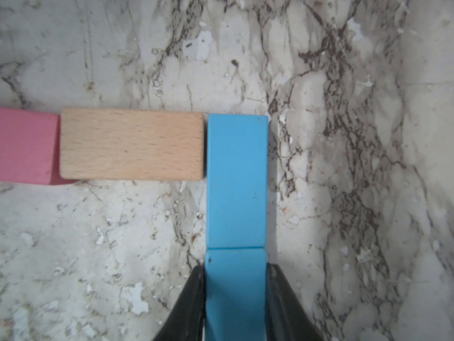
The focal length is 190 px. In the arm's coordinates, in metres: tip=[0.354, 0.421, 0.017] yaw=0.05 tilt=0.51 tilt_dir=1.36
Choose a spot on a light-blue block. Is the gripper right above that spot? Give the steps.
Light-blue block: pixel (234, 266)
Going straight down, the gripper lands at: (232, 278)
Offset right in the image ≈ -0.001 m
Offset up in the image ≈ 0.009 m
Image right, in the arm's axes = (cos(yaw), sin(yaw)) = (cos(0.05), sin(0.05)) = (0.999, 0.050)
Image up, in the arm's axes = (-sin(yaw), cos(yaw)) = (-0.050, 0.999)
Move = offset right × image right + offset up × image up = -0.001 × (0.999, 0.050) + 0.009 × (-0.050, 0.999) = (-0.001, 0.009) m
New position = tip + move = (0.354, 0.421) + (-0.001, 0.009) = (0.353, 0.430) m
Length of the move = √((-0.001)² + 0.009²) = 0.009 m
Lined up (within 0.02 m)? 0.009 < 0.02, so yes
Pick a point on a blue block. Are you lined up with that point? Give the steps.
Blue block: pixel (236, 133)
Going straight down, the gripper lands at: (232, 278)
Offset right in the image ≈ -0.001 m
Offset up in the image ≈ 0.065 m
Image right, in the arm's axes = (cos(yaw), sin(yaw)) = (cos(0.05), sin(0.05)) = (0.999, 0.050)
Image up, in the arm's axes = (-sin(yaw), cos(yaw)) = (-0.050, 0.999)
Move = offset right × image right + offset up × image up = -0.001 × (0.999, 0.050) + 0.065 × (-0.050, 0.999) = (-0.004, 0.065) m
New position = tip + move = (0.354, 0.421) + (-0.004, 0.065) = (0.350, 0.486) m
Length of the move = √((-0.004)² + 0.065²) = 0.065 m
Lined up (within 0.02 m)? 0.065 ≥ 0.02, so no
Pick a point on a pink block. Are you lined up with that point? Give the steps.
Pink block: pixel (7, 140)
Going straight down, the gripper lands at: (232, 278)
Offset right in the image ≈ -0.095 m
Offset up in the image ≈ 0.060 m
Image right, in the arm's axes = (cos(yaw), sin(yaw)) = (cos(0.05), sin(0.05)) = (0.999, 0.050)
Image up, in the arm's axes = (-sin(yaw), cos(yaw)) = (-0.050, 0.999)
Move = offset right × image right + offset up × image up = -0.095 × (0.999, 0.050) + 0.060 × (-0.050, 0.999) = (-0.098, 0.055) m
New position = tip + move = (0.354, 0.421) + (-0.098, 0.055) = (0.256, 0.476) m
Length of the move = √((-0.098)² + 0.055²) = 0.112 m
Lined up (within 0.02 m)? 0.112 ≥ 0.02, so no
